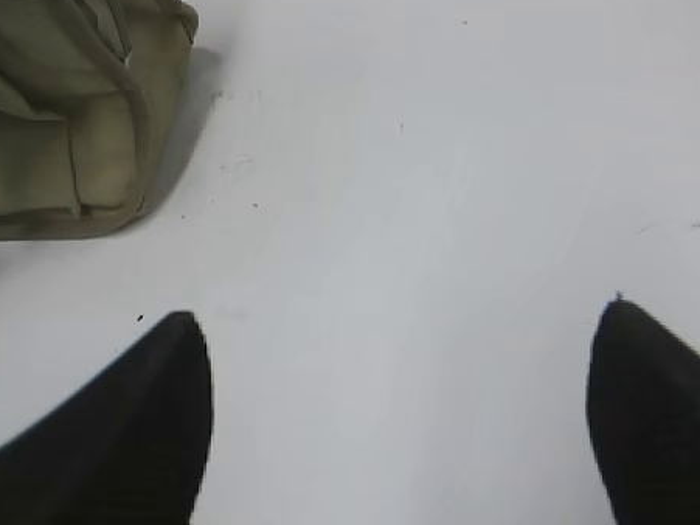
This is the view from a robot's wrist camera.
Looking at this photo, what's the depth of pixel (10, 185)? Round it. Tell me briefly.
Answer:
Somewhere near 16 inches.
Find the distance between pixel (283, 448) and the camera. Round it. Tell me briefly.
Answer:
Approximately 14 inches.
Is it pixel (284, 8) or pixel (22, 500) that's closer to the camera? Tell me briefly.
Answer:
Pixel (22, 500) is closest.
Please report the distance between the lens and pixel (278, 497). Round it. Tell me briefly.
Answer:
Estimated at 13 inches.
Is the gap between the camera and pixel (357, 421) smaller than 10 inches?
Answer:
Nope.
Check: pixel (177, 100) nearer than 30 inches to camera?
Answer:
Yep.
